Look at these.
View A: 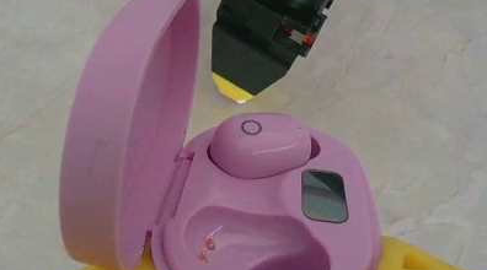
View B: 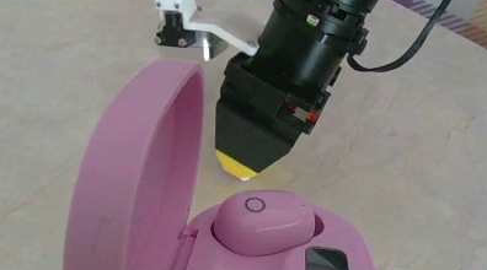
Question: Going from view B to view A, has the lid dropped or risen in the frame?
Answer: risen

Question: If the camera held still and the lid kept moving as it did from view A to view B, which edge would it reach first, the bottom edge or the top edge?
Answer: the bottom edge

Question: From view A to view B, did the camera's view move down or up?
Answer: up

